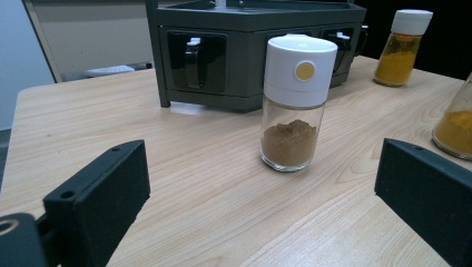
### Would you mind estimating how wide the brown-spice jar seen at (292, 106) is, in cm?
6.1 cm

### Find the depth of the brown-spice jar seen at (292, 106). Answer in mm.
228 mm

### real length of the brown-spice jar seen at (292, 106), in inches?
5.5 in

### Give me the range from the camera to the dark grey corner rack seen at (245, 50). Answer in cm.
34.2 cm

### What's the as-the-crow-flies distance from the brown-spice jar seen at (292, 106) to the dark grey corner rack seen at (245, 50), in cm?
15.2 cm

